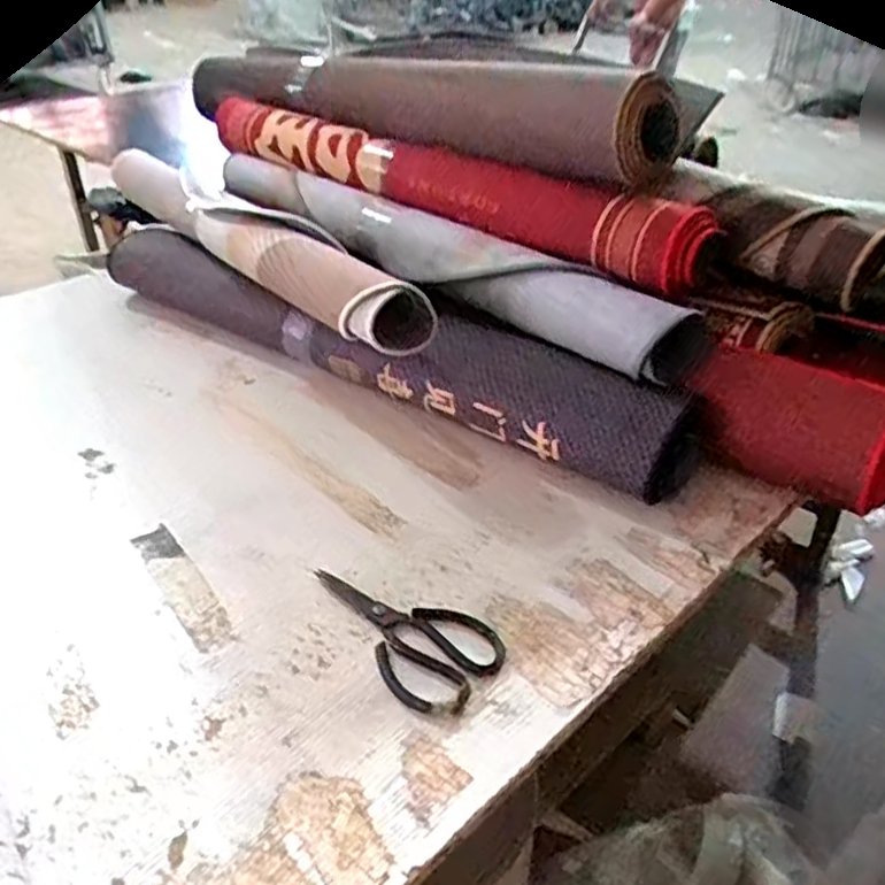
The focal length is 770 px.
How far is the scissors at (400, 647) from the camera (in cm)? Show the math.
Edge pixels: (323, 586), (502, 641)
Physical size across the view ≈ 17.7 cm
Size in pixels = √((502 - 323)² + (641 - 586)²) = 187 px
Distance from the camera = focal length · physical size / size in pixels = 770 · 17.7 / 187 = 72.9 cm
